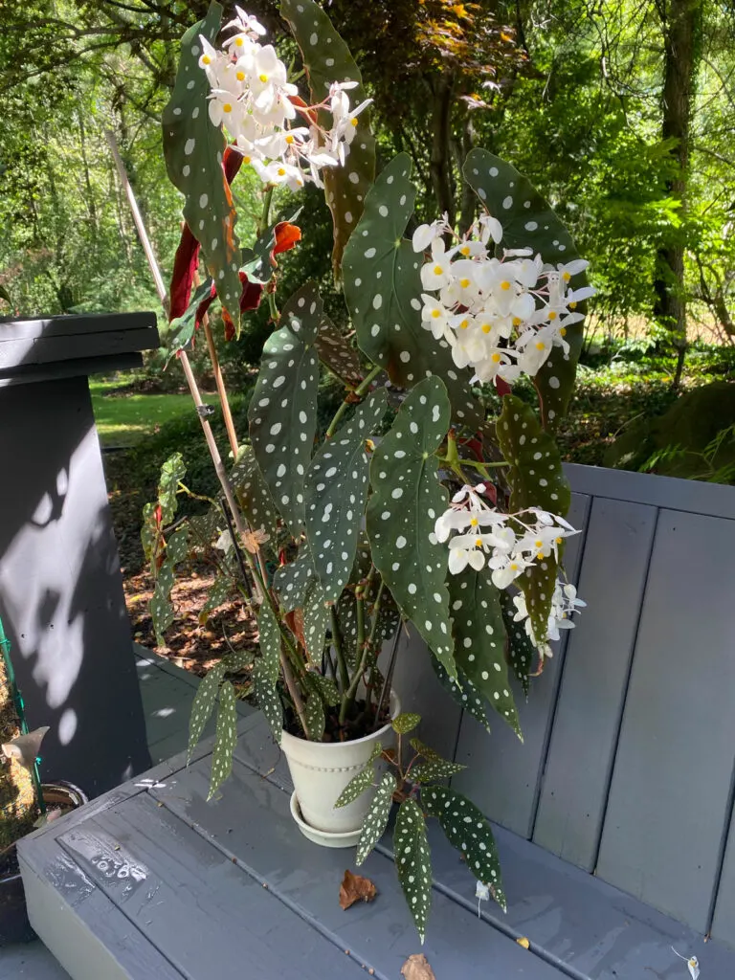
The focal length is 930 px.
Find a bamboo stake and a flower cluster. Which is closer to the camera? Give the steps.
Bamboo stake: pixel (184, 357), depth ~ 127.7 cm
Flower cluster: pixel (496, 300), depth ~ 97.6 cm
Compare the depths: 97.6 < 127.7
Closer: flower cluster
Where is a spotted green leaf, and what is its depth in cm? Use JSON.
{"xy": [414, 516], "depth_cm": 102.3}
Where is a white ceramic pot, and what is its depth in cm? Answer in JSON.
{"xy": [330, 781], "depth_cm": 135.7}
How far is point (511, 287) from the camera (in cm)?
97.3
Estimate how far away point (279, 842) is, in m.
1.39
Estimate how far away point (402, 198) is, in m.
1.06
